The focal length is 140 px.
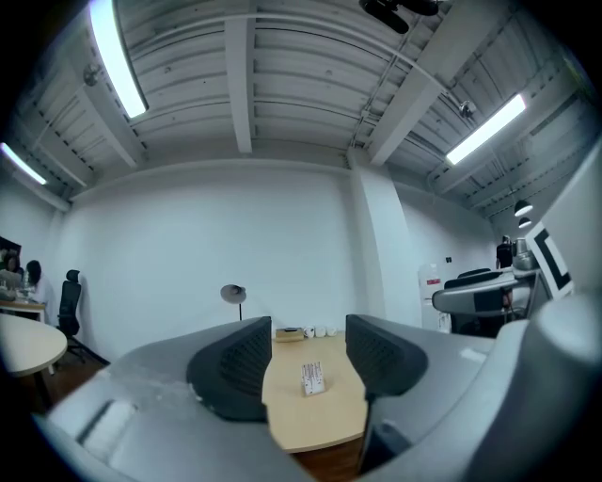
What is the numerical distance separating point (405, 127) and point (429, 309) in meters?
1.980

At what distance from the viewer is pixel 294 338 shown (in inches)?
40.03

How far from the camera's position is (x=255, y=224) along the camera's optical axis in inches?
52.79

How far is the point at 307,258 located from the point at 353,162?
4.348 feet

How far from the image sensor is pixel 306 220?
1.451 metres

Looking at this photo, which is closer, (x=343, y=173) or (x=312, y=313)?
(x=312, y=313)

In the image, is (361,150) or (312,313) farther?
(361,150)

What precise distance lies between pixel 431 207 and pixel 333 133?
2.042 metres

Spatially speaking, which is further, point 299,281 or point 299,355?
point 299,281

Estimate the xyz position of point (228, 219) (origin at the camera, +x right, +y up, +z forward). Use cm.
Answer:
(-75.3, 23.8, 129.9)

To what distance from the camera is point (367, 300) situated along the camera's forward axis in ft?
4.414

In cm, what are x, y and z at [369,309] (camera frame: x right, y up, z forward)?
(66.3, -67.0, 131.1)

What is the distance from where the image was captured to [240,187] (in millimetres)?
1416

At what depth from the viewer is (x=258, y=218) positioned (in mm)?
1361

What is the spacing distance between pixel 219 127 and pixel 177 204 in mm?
1061

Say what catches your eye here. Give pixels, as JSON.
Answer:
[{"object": "card stand", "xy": [311, 378]}]

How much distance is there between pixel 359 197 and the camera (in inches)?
59.56

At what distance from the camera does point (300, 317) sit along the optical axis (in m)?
1.191
